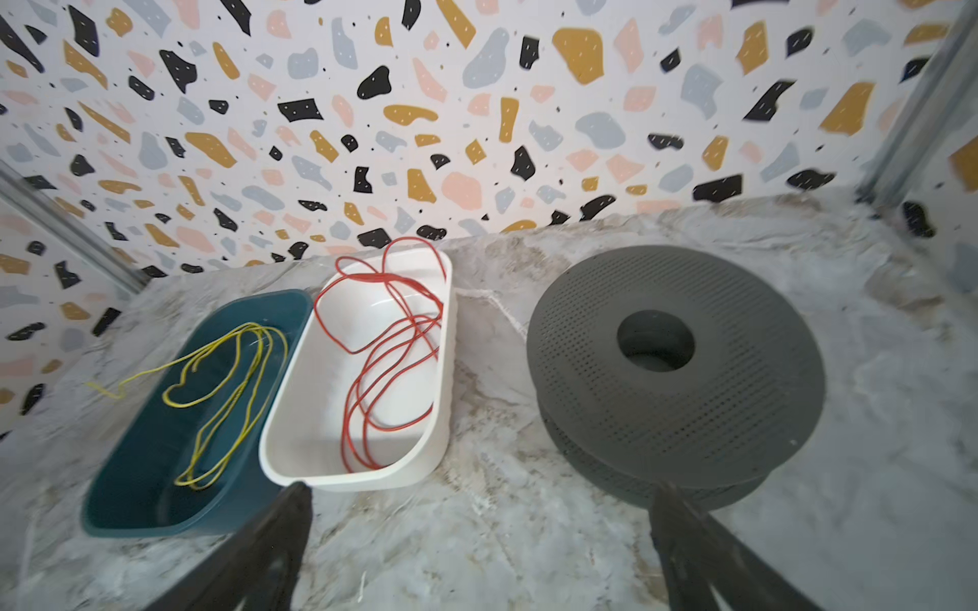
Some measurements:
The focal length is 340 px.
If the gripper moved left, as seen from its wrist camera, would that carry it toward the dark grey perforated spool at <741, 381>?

no

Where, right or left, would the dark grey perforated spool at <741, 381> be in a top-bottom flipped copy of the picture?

right

